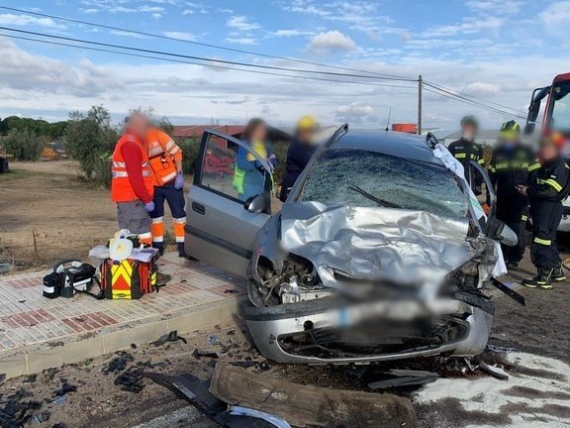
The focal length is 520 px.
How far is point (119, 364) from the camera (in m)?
4.277
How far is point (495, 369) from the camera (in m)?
4.117
